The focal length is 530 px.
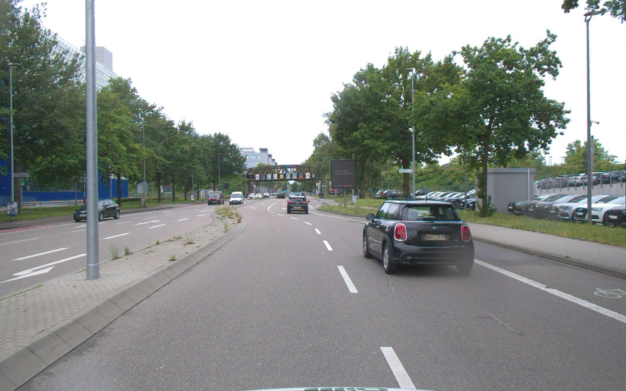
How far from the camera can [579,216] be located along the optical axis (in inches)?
918

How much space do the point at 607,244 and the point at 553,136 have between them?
1270 centimetres

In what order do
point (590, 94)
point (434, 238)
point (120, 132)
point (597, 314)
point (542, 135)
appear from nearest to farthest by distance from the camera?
point (597, 314) → point (434, 238) → point (590, 94) → point (542, 135) → point (120, 132)

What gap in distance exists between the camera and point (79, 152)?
55.0 metres

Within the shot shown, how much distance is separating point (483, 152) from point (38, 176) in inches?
1974

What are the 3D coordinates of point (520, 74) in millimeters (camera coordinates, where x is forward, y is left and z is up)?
(28317, -10873, 6040)

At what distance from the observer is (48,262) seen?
12147 millimetres

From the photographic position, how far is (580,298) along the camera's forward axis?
25.9ft

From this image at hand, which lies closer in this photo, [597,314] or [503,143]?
[597,314]

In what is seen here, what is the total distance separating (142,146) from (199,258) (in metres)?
59.1

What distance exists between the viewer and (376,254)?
1180cm

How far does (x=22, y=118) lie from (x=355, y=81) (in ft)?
85.2

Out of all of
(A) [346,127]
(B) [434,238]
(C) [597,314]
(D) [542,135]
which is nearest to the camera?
(C) [597,314]

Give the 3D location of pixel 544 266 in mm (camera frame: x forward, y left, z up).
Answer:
(11184, -4817, -1509)

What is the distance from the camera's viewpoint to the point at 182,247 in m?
12.8

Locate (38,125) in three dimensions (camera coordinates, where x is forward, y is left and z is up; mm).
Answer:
(41849, 22193, 5090)

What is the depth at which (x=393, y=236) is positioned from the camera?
9659 millimetres

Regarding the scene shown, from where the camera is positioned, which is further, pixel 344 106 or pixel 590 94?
pixel 344 106

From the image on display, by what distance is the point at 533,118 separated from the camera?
26285mm

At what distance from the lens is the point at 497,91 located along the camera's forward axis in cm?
2455

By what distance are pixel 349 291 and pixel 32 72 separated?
139 feet

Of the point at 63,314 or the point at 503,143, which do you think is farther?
the point at 503,143

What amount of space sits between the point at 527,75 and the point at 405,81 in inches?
893
